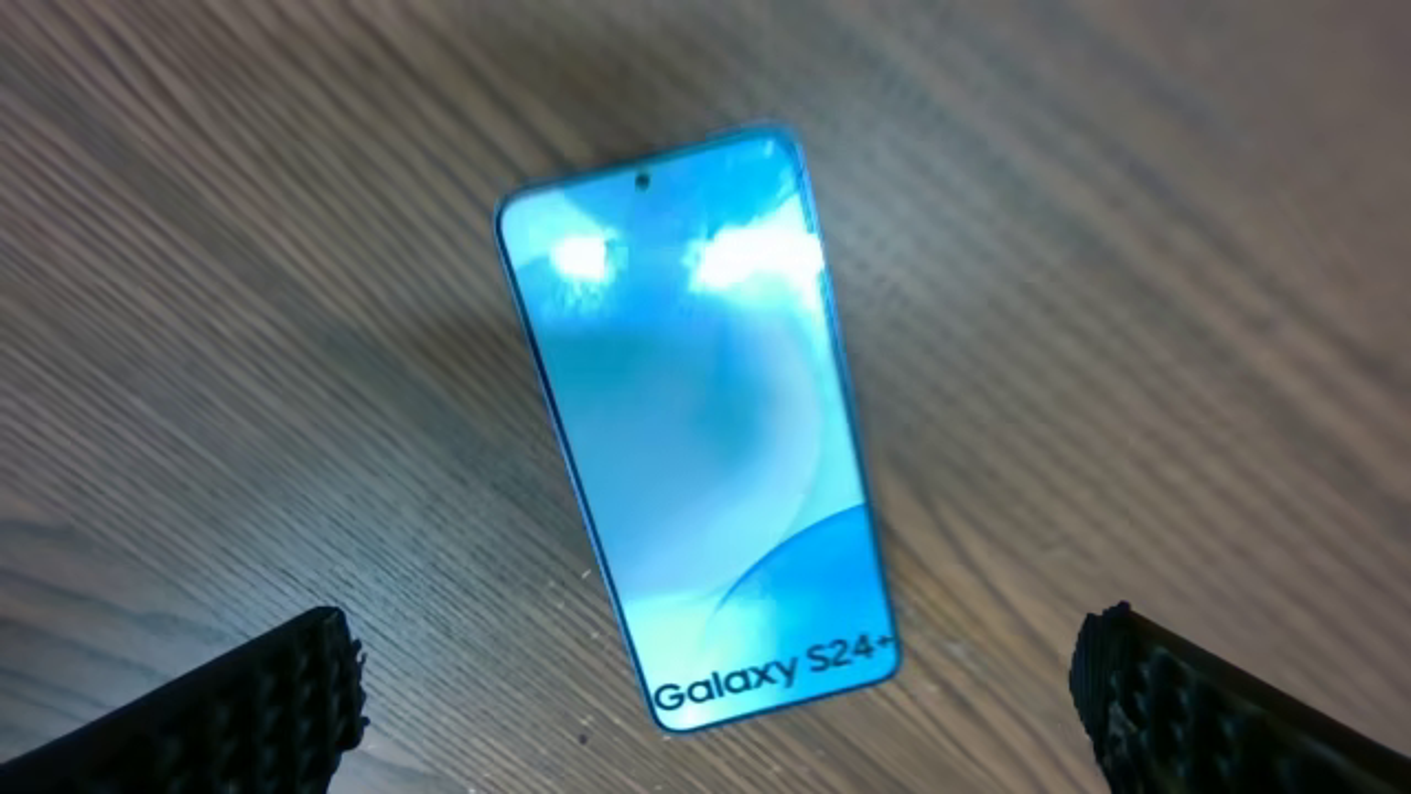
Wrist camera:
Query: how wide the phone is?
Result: 7.4 centimeters
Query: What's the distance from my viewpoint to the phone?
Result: 17.2 centimeters
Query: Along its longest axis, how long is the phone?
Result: 15.4 centimeters
